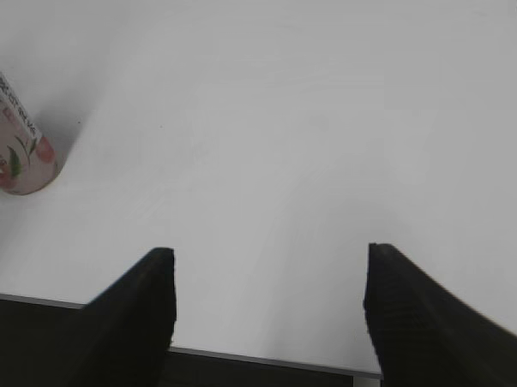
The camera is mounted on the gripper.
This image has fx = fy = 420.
Input: how much left or right till im lined up with the bottle
(Unit: mm) Answer in JSON. Count right as positive.
Output: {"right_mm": -224}
Input: Report the distance the bottle lies ahead of the fingertips along the gripper's heading. (Unit: mm) Answer in JSON.
Output: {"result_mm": 281}
